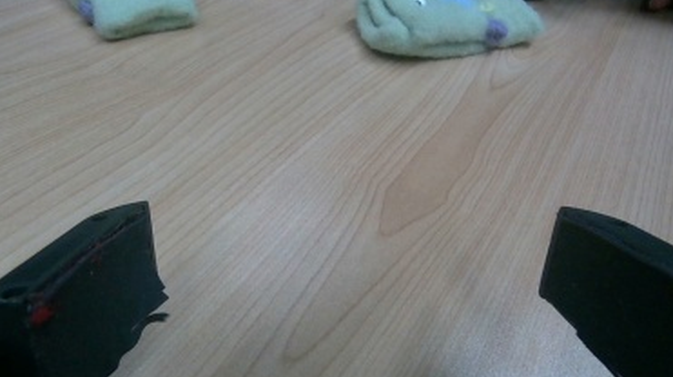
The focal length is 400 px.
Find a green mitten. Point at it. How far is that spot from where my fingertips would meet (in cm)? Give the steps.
Where the fingertips would meet: at (345, 231), depth ≈ 11.4 cm
Green mitten: at (129, 11), depth ≈ 23.6 cm
Forward = object depth − fingertip depth = 23.6 − 11.4 = 12.2 cm
Right of the fingertips ≈ -12.0 cm
Down from the fingertips ≈ -12.4 cm
Straight-line distance = √(forward² + right² + down²) = √(12.2² + (-12.0)² + (-12.4)²) = 21.1 cm
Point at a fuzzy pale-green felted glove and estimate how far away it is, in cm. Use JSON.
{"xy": [432, 22], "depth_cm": 23.0}
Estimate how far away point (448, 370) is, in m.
0.116
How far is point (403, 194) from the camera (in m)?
0.164
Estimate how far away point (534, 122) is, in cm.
20.3
